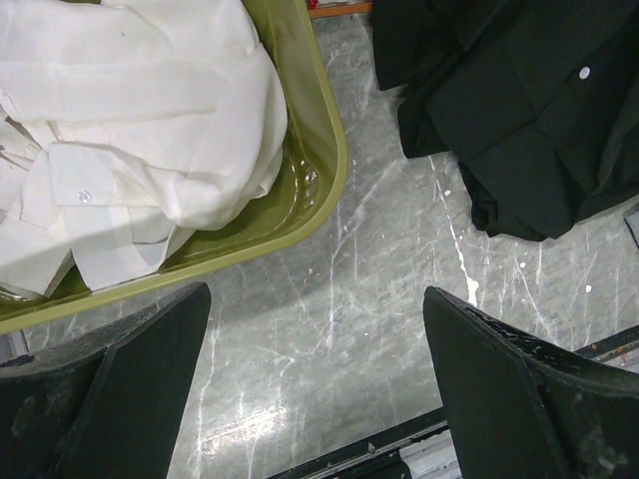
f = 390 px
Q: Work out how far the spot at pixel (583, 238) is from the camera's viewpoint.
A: 53.9 cm.
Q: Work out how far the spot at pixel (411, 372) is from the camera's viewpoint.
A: 48.2 cm.
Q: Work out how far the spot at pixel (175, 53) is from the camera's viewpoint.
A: 37.8 cm.
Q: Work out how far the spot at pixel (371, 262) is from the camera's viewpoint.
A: 48.1 cm.
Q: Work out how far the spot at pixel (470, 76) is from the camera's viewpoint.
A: 42.2 cm.
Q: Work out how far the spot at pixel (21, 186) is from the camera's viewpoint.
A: 35.7 cm.
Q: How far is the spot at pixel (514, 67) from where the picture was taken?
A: 43.2 cm.
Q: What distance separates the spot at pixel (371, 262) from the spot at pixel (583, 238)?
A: 31.1 cm.
